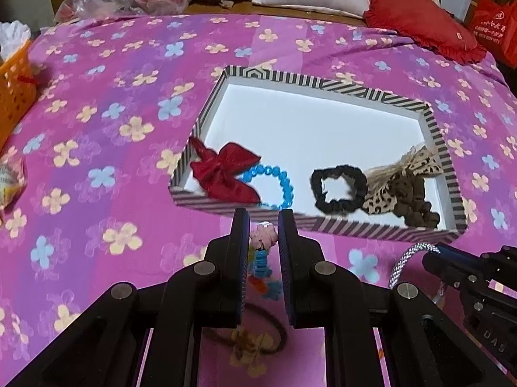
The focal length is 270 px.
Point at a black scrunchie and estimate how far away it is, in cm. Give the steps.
Pixel: (336, 206)
Edge pixels: (313, 194), (367, 185)
Size in the image = sqrt((367 - 313)^2 + (194 - 185)^2) = 55 px
Real size: about 5.9 cm
Depth = focal length * real size / size in the image = 270 * 5.9 / 55 = 29.0 cm
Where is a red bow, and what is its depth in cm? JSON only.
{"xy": [215, 172], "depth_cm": 25.4}
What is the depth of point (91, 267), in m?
0.218
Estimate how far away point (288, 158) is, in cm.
32.6
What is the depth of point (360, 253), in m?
0.252
